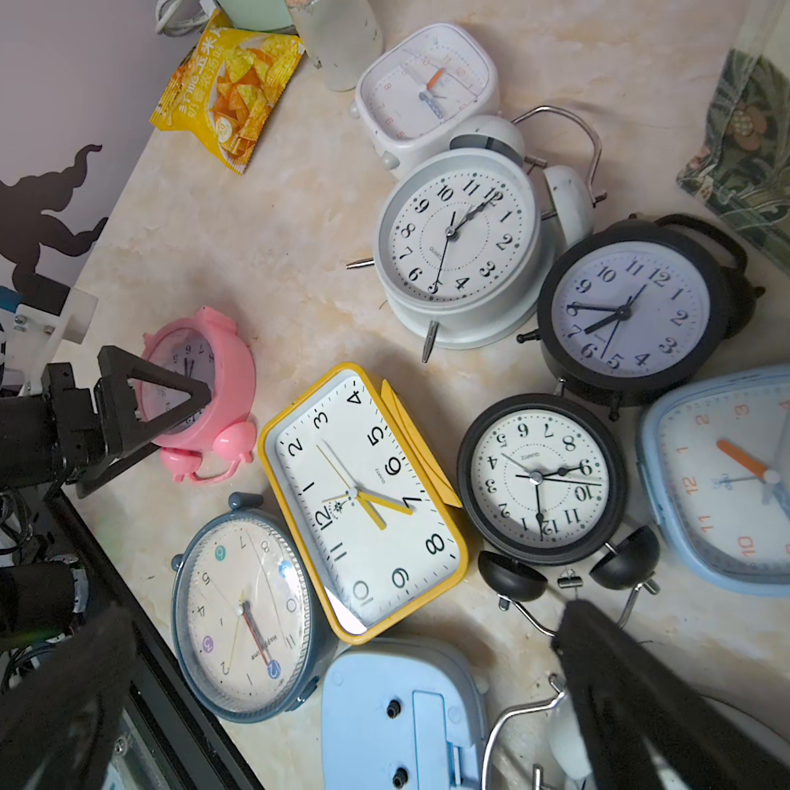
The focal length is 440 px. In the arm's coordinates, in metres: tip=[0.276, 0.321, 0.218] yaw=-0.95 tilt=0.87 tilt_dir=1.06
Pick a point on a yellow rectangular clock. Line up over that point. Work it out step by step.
Yellow rectangular clock: at (364, 492)
Spot straight below the gripper: (488, 572)
Gap right in the picture ~ -0.077 m
Gap up in the picture ~ 0.042 m
Picture right, in the arm's axes = (cos(yaw), sin(yaw)) = (cos(-0.95), sin(-0.95)) = (0.582, -0.813)
Picture up, in the arm's axes = (-sin(yaw), cos(yaw)) = (0.813, 0.582)
Move = gap right * picture right + gap up * picture up = -0.077 * (0.582, -0.813) + 0.042 * (0.813, 0.582) = (-0.011, 0.087) m
New position = tip + move = (0.276, 0.321) + (-0.011, 0.087) = (0.265, 0.408) m
Length of the move = sqrt((-0.011)**2 + 0.087**2) = 0.088 m
Lined up before moving (within 0.02 m)? 0.088 >= 0.02, so no
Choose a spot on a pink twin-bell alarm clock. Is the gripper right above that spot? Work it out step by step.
Pink twin-bell alarm clock: at (197, 347)
Spot straight below the gripper: (488, 572)
Gap right in the picture ~ -0.224 m
Gap up in the picture ~ 0.156 m
Picture right, in the arm's axes = (cos(yaw), sin(yaw)) = (cos(-0.95), sin(-0.95)) = (0.582, -0.813)
Picture up, in the arm's axes = (-sin(yaw), cos(yaw)) = (0.813, 0.582)
Move = gap right * picture right + gap up * picture up = -0.224 * (0.582, -0.813) + 0.156 * (0.813, 0.582) = (-0.004, 0.273) m
New position = tip + move = (0.276, 0.321) + (-0.004, 0.273) = (0.272, 0.594) m
Length of the move = sqrt((-0.004)**2 + 0.273**2) = 0.273 m
Lined up (within 0.02 m)? 0.273 >= 0.02, so no
